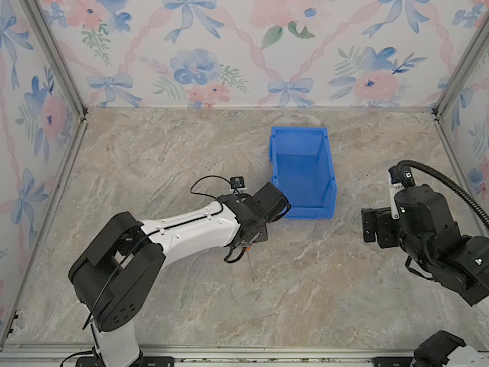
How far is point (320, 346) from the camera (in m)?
0.799
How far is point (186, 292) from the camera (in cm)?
86.6
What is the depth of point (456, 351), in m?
0.647
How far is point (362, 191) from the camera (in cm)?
103.6
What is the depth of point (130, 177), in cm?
106.6
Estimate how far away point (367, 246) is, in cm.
93.5
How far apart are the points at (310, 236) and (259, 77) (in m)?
0.505
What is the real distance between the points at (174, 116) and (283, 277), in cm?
60.4
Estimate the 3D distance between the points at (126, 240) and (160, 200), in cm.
49.9
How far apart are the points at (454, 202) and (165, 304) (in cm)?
79.5
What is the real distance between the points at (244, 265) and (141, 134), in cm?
52.0
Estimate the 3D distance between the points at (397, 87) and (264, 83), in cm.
42.3
